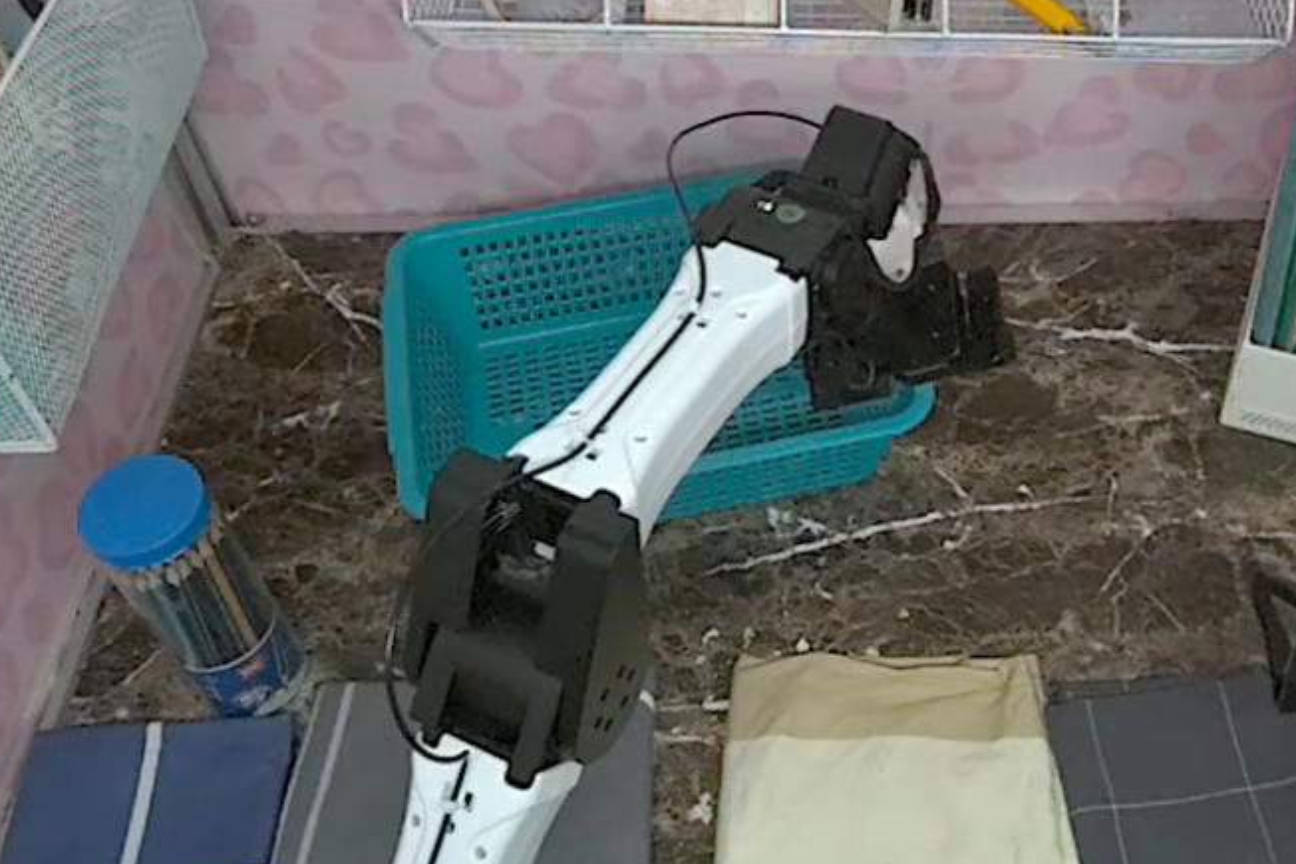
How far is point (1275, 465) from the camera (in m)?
1.077
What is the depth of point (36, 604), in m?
1.019
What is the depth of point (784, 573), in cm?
102.5
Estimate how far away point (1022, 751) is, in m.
0.914
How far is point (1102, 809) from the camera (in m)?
0.889
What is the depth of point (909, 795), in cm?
89.5
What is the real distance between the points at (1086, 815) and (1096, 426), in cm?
31.0
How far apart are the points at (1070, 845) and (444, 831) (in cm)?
39.6
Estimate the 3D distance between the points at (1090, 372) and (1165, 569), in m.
0.176
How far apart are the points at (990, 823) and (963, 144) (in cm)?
56.6
